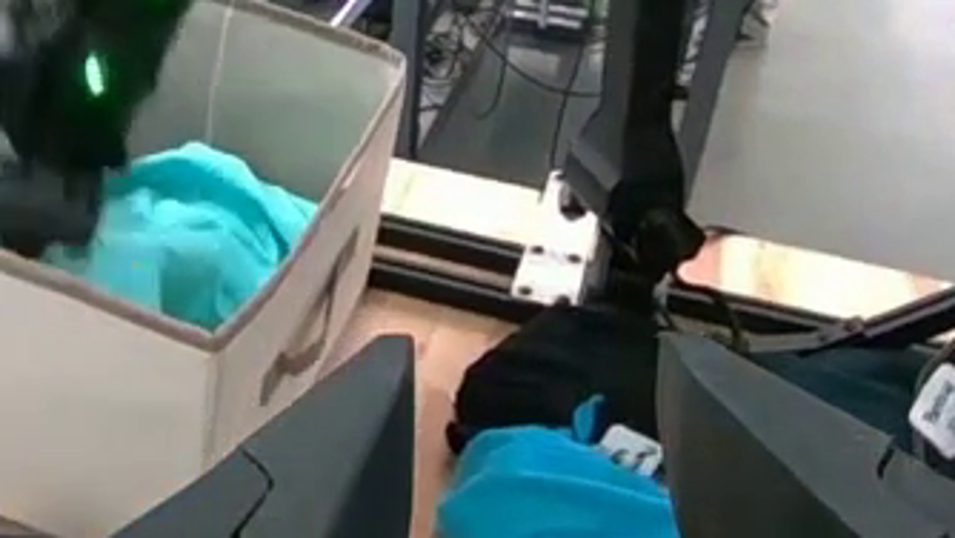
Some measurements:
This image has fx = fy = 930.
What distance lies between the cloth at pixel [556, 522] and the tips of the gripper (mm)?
404
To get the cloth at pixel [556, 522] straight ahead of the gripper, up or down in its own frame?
down
